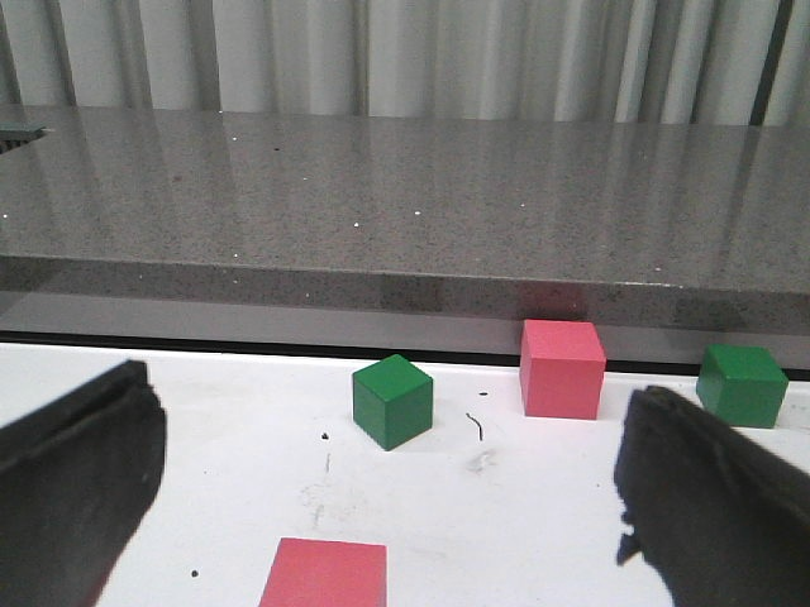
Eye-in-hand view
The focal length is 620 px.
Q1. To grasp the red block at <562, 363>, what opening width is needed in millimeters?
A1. 67

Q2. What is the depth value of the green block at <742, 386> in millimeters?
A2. 498

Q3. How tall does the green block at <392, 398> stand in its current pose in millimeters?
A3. 50

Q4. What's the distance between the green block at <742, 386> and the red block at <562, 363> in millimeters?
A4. 143

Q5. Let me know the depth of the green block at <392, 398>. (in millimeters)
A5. 470

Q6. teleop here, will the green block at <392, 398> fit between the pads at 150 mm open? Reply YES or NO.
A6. YES

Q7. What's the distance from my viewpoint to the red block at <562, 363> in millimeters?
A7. 499

